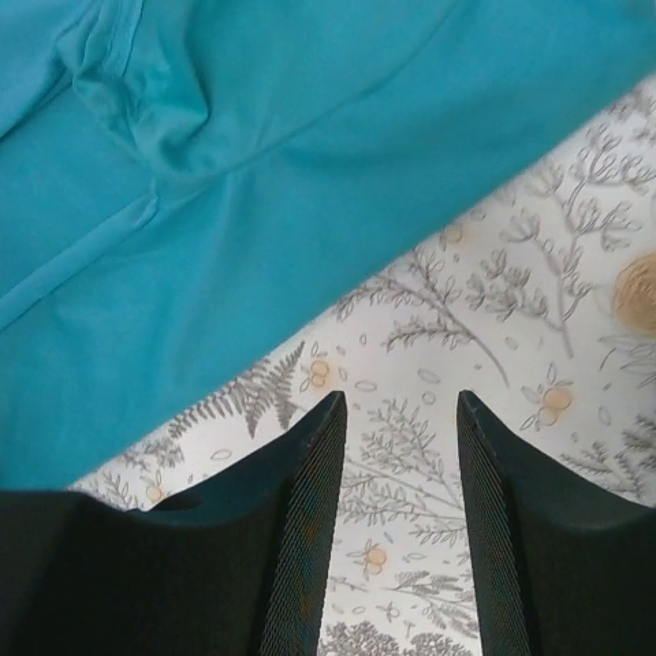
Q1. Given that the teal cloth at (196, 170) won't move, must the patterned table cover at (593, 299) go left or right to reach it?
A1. left

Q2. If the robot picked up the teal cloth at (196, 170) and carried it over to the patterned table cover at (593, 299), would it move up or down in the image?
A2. down

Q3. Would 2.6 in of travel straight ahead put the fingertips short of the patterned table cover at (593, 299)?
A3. Yes.

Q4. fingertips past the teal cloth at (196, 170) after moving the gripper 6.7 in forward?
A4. Yes.

